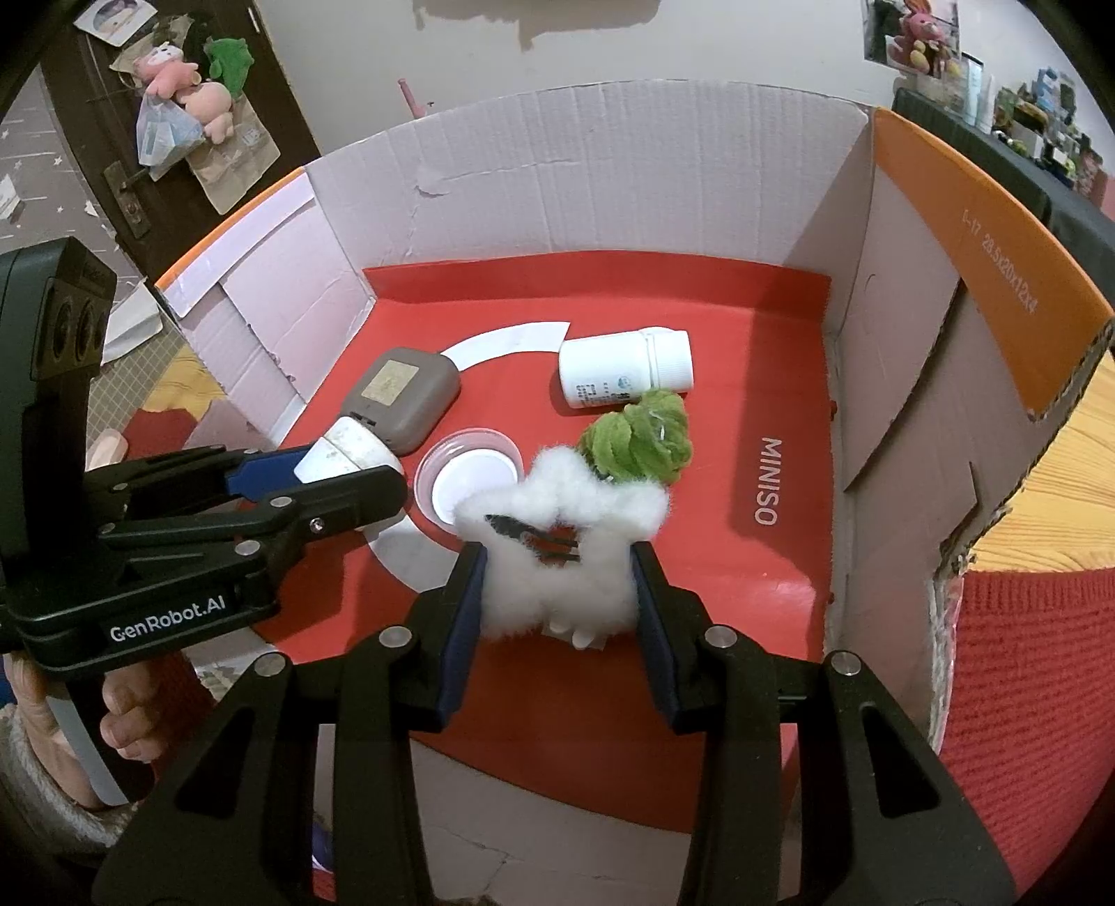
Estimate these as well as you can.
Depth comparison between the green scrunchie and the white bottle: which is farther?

white bottle

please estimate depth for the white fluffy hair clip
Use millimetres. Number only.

131

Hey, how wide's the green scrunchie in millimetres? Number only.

34

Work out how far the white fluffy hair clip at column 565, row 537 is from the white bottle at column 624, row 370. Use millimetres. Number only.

61

